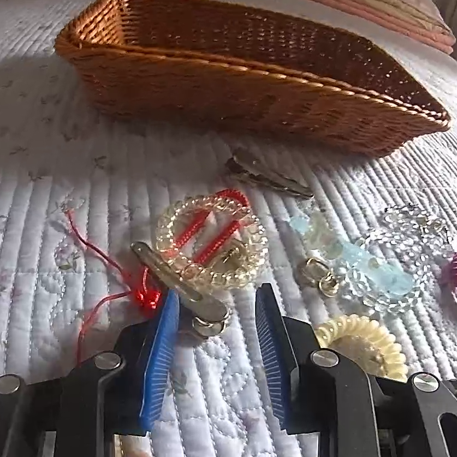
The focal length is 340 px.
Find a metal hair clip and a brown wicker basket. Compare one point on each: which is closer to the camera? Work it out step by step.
Metal hair clip: pixel (241, 164), depth: about 19.4 cm
Brown wicker basket: pixel (153, 55), depth: about 16.3 cm
Comparison: 16.3 < 19.4
Closer: brown wicker basket
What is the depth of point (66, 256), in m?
0.143
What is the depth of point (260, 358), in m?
0.131
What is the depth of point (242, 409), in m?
0.114
